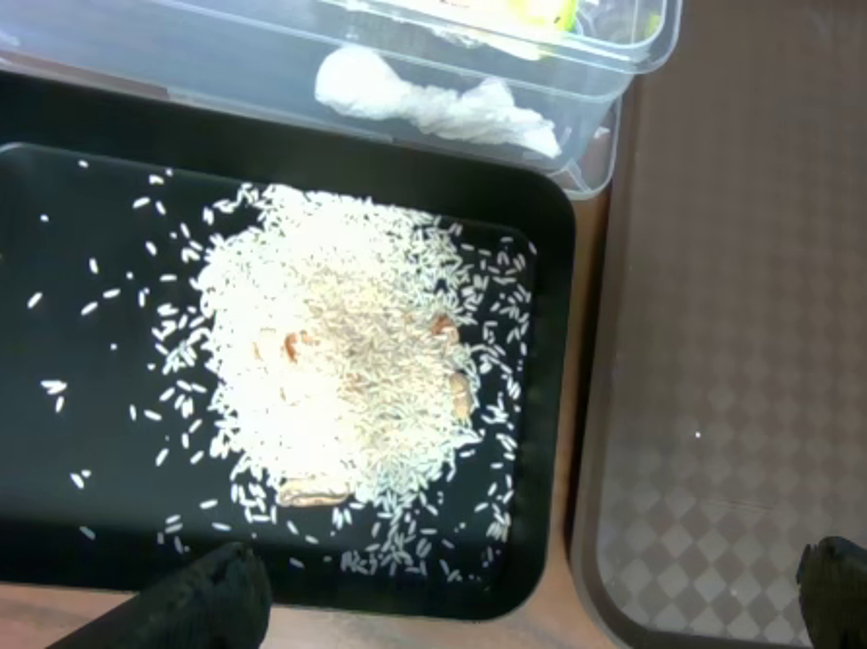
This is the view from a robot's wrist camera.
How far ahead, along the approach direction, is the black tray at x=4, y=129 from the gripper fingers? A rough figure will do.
0.21 metres in the pointing direction.

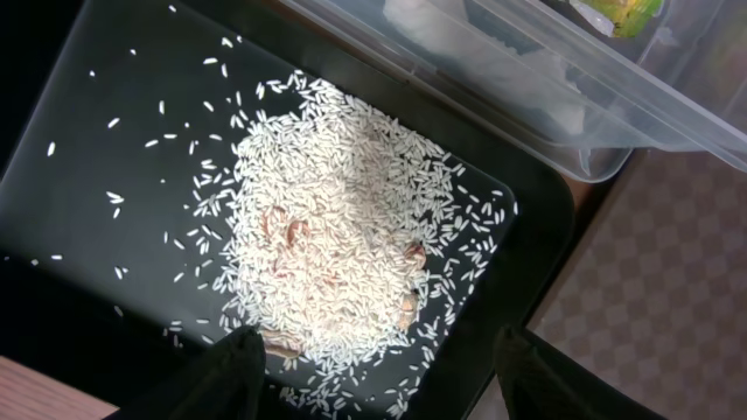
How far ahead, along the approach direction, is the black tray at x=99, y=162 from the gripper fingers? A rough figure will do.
0.11 metres in the pointing direction.

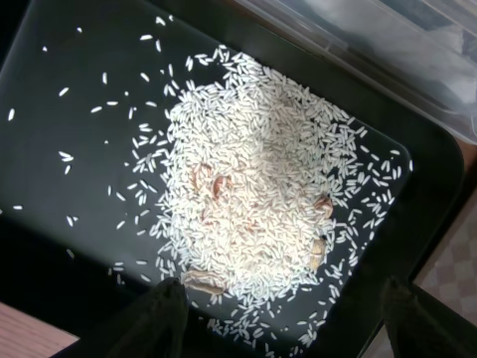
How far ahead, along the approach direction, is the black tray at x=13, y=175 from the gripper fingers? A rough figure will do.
0.11 metres in the pointing direction.

